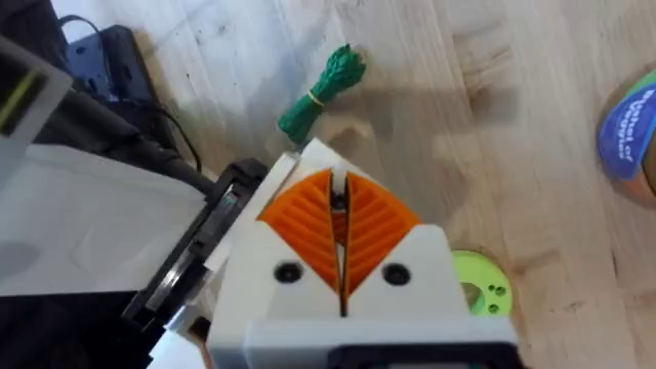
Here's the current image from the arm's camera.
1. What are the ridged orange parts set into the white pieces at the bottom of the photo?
They are the gripper's finger pads.
2. Please tell me the depth of the short black bar near 196,257 as seen from the camera. Tell me briefly.
Approximately 0.195 meters.
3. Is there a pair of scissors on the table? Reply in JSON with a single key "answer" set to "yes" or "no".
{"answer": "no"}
4. Pixel 611,215 — depth? Tell me briefly.
Looks like 0.351 meters.
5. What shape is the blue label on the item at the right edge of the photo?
Rounded, like an oval
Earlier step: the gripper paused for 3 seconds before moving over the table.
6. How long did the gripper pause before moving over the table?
The gripper paused for 3 seconds.
7. If I'm looking through this camera, how far away is the spot near 320,86? Answer in a sentence.
It's roughly 0.340 meters from the lens.
8. Please give distance of the short black bar near 196,257 from pixel 319,113. Tell me briefly.
Around 0.201 meters.
